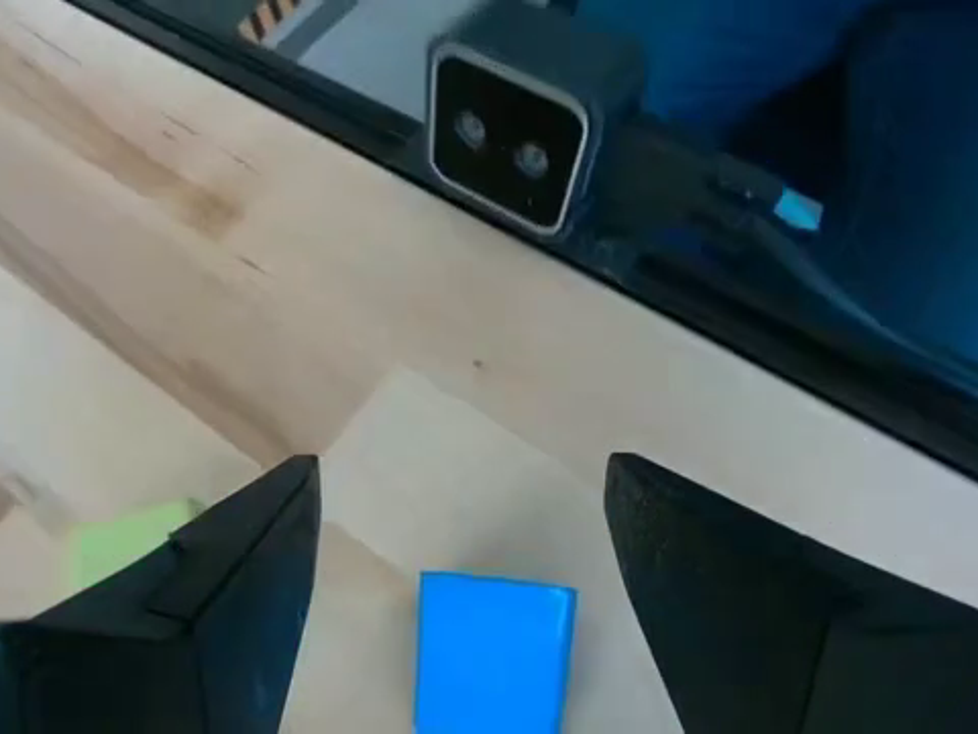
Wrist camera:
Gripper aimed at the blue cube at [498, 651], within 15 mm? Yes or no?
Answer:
no
